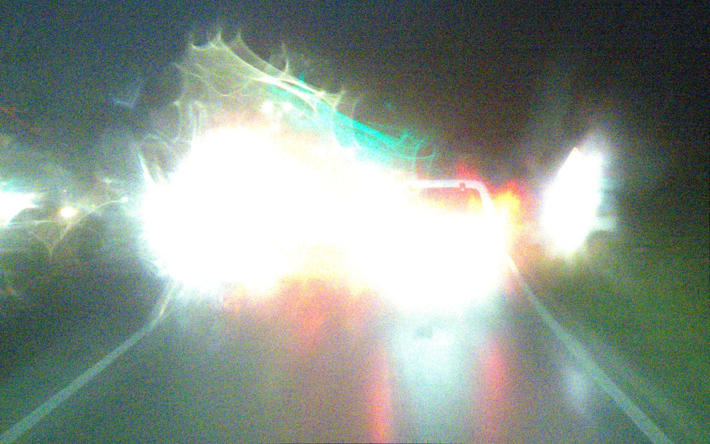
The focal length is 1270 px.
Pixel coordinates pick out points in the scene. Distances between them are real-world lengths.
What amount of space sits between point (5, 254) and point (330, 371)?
61.9 feet

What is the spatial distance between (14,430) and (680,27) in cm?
2641

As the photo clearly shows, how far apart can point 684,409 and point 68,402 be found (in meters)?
4.62

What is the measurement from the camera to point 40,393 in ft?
34.0

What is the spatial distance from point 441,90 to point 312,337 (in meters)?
3.55

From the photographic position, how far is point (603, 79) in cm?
3242

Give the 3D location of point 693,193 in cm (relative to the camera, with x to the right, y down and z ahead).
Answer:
(860, -61, 3199)

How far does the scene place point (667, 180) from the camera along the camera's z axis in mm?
32084

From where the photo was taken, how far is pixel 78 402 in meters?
9.85

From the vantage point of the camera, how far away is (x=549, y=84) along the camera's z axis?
107 feet

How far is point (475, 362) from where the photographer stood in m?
16.2

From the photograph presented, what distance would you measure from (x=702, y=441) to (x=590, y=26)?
2539cm

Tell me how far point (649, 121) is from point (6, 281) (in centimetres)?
1661

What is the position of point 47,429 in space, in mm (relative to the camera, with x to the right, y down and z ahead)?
(-2134, 1469, 8849)

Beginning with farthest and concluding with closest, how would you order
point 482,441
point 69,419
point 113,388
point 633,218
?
point 633,218, point 482,441, point 113,388, point 69,419

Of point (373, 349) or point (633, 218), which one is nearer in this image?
point (373, 349)

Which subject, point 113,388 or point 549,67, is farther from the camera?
point 549,67

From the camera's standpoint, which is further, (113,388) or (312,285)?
(312,285)

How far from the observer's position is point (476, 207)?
16.3 meters

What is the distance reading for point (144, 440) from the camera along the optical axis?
26.7ft

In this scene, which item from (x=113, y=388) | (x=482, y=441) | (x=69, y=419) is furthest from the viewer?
(x=482, y=441)

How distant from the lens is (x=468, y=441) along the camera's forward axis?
16.1 m

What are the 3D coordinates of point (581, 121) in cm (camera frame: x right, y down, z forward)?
(588, -244, 3263)
